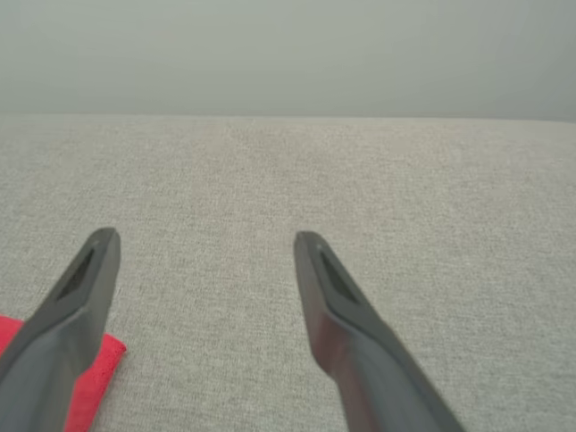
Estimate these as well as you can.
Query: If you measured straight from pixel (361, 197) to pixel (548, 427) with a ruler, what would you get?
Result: about 17.1 cm
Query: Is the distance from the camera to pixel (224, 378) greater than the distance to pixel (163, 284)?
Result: nope
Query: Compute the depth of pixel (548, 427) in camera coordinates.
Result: about 22.4 cm
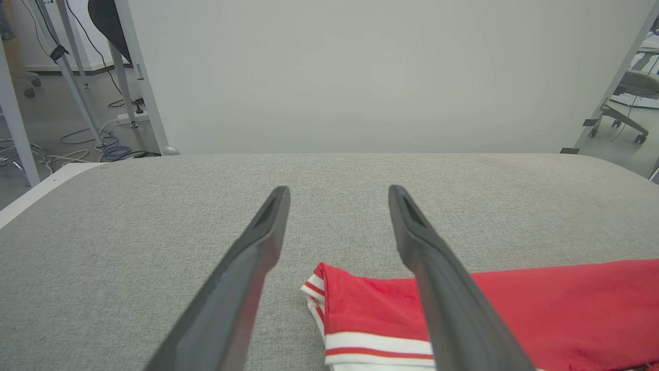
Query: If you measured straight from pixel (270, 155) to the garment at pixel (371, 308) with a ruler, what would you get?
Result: about 32.0 cm
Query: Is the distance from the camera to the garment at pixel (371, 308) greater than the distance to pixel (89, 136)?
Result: nope
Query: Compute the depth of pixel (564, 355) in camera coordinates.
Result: about 17.4 cm
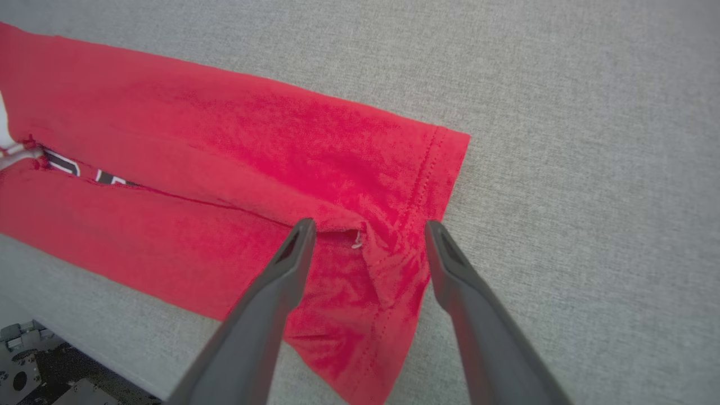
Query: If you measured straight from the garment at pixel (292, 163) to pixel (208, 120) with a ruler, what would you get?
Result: about 6.6 cm
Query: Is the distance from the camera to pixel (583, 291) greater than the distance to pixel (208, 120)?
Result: nope
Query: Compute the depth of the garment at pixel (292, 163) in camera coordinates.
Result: about 15.7 cm
